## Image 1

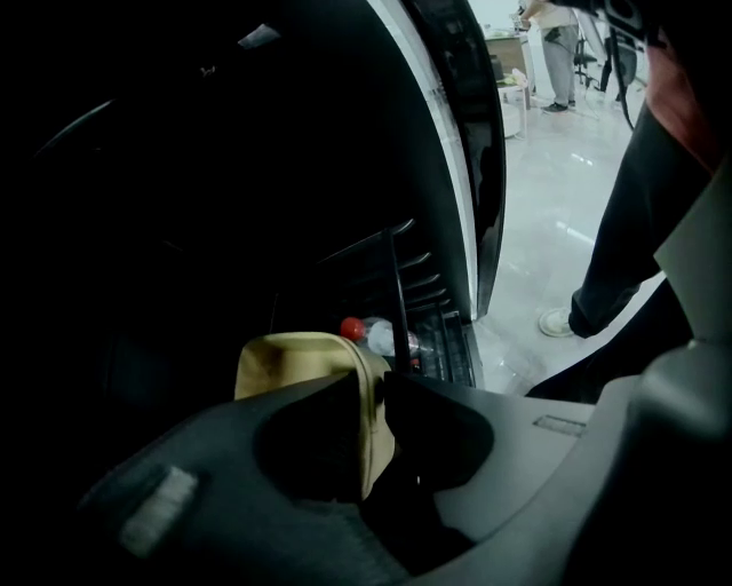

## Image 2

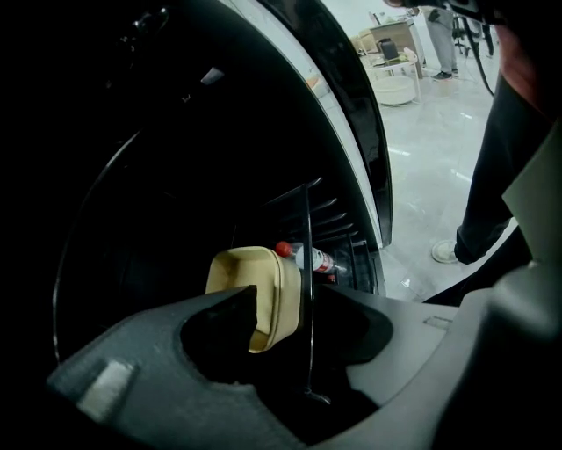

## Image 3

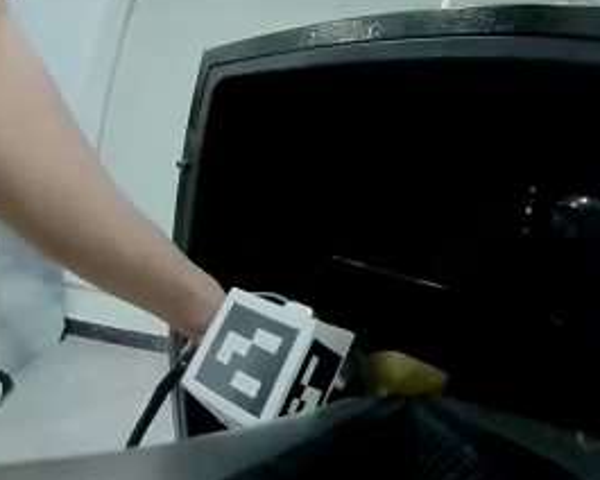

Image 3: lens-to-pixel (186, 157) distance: 32.1 centimeters
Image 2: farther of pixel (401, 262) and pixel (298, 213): pixel (401, 262)
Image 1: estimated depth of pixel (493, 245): 24.9 centimeters
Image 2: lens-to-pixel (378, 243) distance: 56.7 centimeters
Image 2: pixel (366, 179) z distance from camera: 22.9 centimeters
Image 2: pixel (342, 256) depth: 53.9 centimeters
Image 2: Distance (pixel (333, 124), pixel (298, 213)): 18.6 centimeters
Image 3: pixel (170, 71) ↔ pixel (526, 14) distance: 199.3 centimeters
